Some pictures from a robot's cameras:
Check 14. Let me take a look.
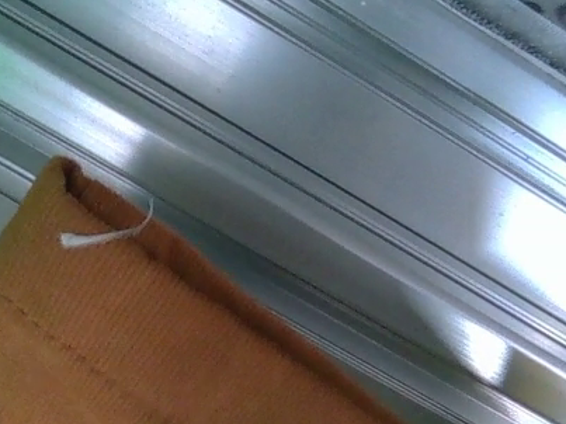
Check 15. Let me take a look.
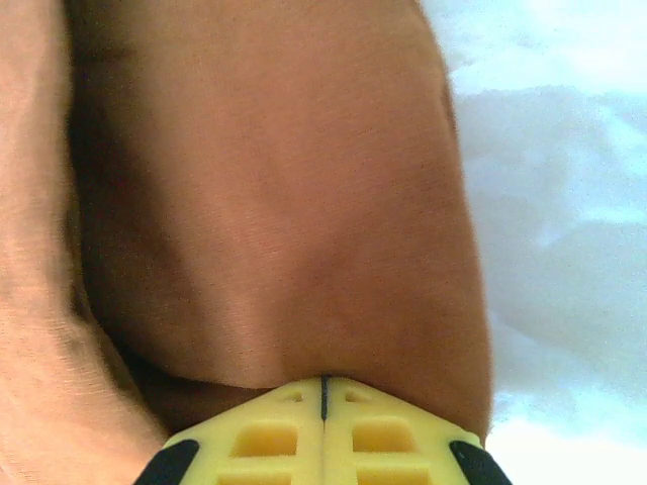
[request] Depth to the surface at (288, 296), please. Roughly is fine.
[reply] ~9 cm.
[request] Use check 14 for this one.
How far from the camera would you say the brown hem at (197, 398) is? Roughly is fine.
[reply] ~8 cm.
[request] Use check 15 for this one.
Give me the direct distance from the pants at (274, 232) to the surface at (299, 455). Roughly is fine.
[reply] ~4 cm.
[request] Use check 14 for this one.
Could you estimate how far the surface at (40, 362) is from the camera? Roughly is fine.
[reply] ~8 cm.
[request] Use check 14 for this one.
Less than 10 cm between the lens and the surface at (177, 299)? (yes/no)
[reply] Yes.
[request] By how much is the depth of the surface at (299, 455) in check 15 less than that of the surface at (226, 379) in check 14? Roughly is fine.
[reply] 2 cm.
